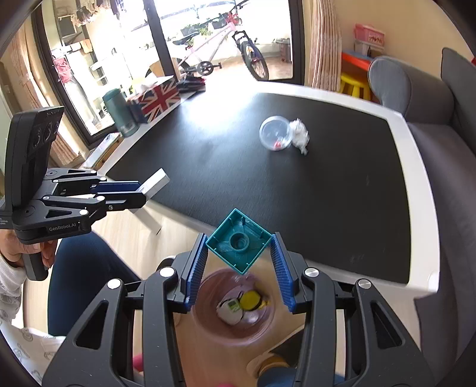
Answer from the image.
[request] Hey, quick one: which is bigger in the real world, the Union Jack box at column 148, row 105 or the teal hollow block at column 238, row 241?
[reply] the Union Jack box
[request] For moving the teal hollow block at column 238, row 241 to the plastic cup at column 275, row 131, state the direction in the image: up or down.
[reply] up
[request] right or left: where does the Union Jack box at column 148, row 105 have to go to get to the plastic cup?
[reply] right
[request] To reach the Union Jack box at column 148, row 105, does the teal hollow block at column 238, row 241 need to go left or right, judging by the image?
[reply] left
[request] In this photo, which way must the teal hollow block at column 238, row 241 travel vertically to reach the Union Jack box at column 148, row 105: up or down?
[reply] up
